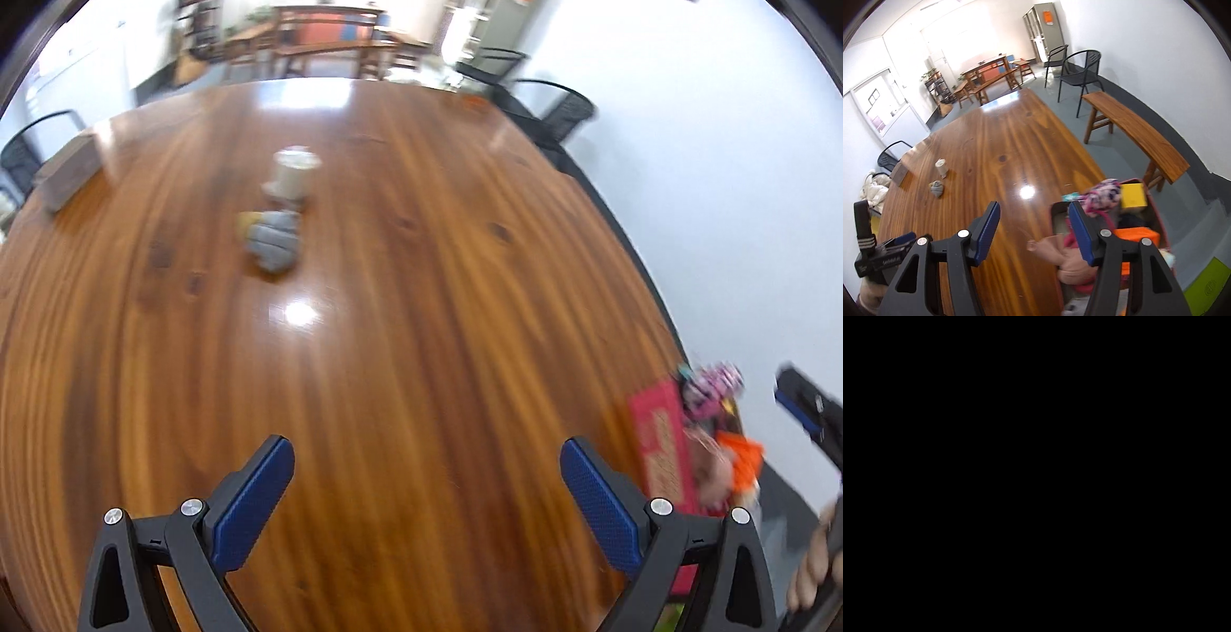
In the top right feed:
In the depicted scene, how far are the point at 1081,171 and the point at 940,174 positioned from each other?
463 mm

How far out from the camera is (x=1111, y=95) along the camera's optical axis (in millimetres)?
1759

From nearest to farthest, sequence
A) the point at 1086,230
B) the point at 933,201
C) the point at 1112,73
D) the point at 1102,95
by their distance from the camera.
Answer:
the point at 1086,230
the point at 933,201
the point at 1102,95
the point at 1112,73

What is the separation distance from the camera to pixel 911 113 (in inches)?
84.67

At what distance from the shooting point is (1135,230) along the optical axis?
0.538 ft

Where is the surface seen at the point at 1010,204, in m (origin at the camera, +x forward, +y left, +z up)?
(0.319, 0.051, -0.085)

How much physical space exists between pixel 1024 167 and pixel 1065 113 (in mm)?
1633

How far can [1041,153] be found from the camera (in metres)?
0.392

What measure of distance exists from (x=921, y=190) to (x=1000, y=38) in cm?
456.9

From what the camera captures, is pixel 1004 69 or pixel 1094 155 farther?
pixel 1004 69

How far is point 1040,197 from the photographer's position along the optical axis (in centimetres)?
31.2

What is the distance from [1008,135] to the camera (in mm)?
482

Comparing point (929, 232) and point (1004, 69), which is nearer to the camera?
point (929, 232)

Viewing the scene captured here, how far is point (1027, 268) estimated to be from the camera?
8.73 inches

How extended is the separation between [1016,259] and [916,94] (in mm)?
3833

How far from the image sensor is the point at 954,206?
353mm

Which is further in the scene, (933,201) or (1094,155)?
(1094,155)

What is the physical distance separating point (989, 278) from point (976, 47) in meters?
4.797

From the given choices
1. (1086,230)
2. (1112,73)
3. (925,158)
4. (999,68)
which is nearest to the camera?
(1086,230)

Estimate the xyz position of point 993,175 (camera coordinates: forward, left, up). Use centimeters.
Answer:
(38.7, 10.8, -2.7)

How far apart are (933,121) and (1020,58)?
3.040 metres

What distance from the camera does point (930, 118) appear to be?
2.841 metres

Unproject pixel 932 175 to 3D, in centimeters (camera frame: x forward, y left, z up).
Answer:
(47.1, 38.7, -3.8)
